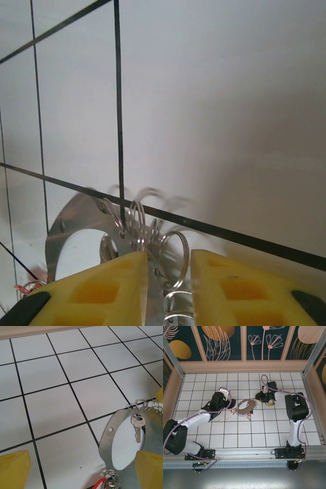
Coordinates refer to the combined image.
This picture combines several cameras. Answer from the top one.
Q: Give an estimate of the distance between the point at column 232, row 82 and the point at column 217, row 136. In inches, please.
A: 0.7
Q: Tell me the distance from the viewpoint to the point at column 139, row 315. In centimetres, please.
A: 7.1
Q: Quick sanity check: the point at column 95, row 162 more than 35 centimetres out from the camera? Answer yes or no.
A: no
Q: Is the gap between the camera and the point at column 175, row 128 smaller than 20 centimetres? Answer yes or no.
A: yes
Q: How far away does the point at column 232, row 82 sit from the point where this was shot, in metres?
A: 0.088
